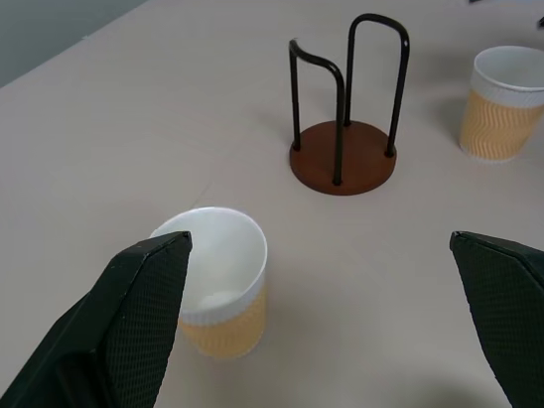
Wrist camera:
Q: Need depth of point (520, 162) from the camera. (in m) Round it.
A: Close to 0.36 metres.
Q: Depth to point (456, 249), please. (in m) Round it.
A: 0.10 metres, roughly.
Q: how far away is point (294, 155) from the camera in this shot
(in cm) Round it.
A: Approximately 38 centimetres.
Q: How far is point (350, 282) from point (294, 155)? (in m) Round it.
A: Around 0.15 metres, point to point.
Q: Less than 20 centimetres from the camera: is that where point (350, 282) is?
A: no
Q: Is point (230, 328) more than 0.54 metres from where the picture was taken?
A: no
